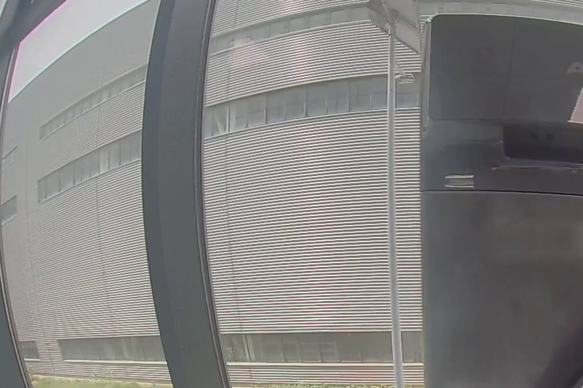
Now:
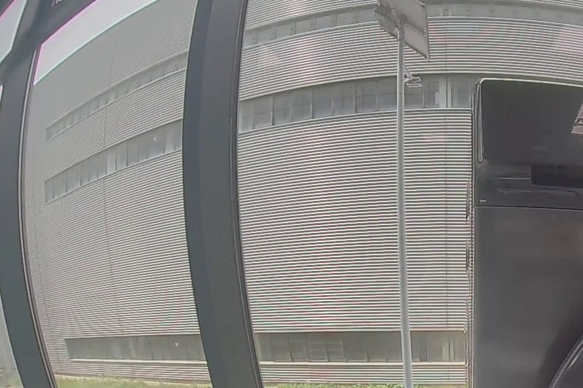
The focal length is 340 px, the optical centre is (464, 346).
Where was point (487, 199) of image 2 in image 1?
[448, 176]
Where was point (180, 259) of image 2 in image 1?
[146, 261]
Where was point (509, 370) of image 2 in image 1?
out of view
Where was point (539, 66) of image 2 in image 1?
hidden
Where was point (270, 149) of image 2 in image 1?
[238, 142]
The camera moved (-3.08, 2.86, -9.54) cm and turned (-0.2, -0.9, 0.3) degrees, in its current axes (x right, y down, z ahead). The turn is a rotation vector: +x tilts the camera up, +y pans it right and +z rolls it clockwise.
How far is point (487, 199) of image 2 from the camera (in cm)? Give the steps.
Same point in image 1: (448, 176)
Lens distortion: too large to triangulate
Depth by eye ≈ 29.1 cm
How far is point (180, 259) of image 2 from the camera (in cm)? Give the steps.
Same point in image 1: (146, 261)
Lens distortion: too large to triangulate
Depth by eye ≈ 92.3 cm
